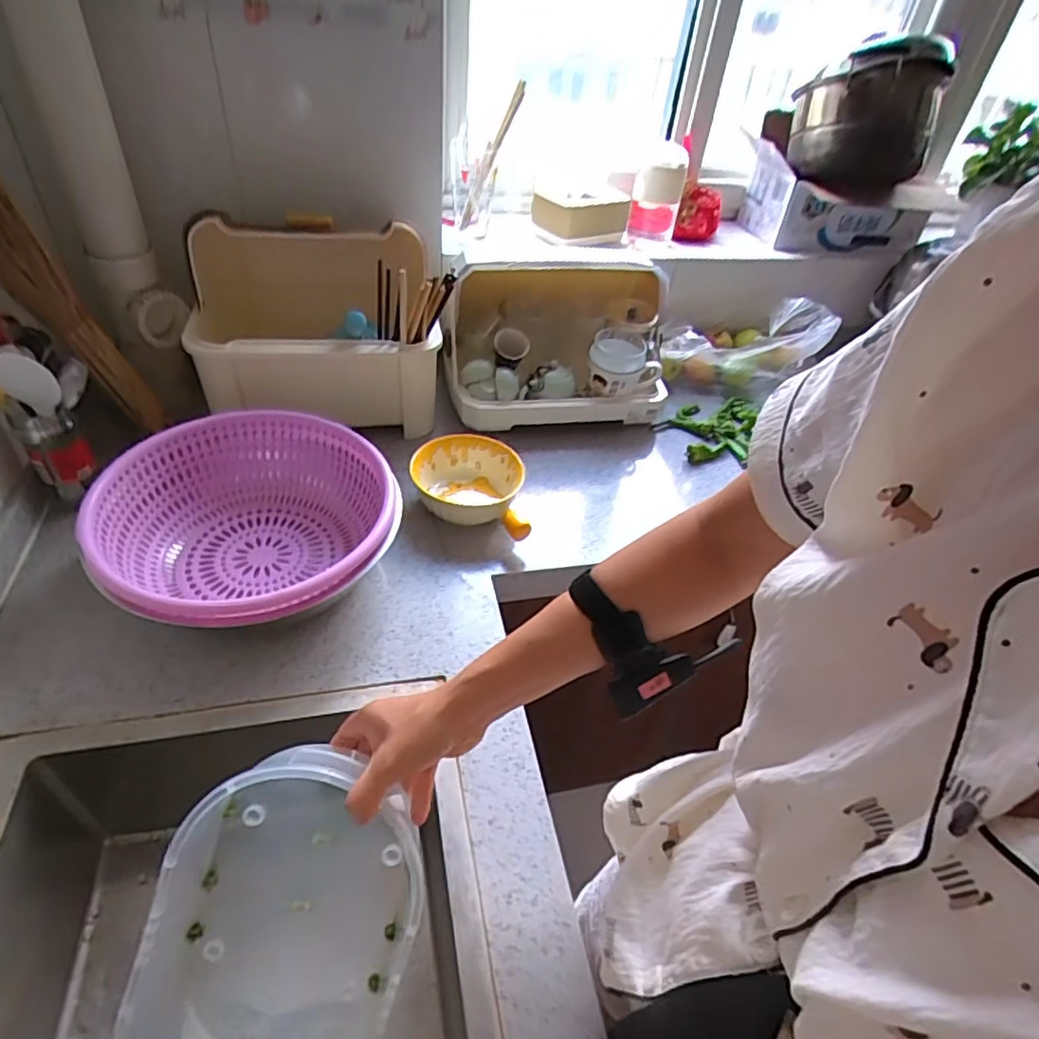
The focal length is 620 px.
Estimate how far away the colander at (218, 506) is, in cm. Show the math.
Edge pixels: (81, 559), (397, 480)
Actual size ≈ 37.3 cm
Apparent size = √((397 − 81)² + (559 − 480)²) = 326 px
Distance from the camera = focal length × actual size / apparent size = 620 × 37.3 / 326 = 70.9 cm
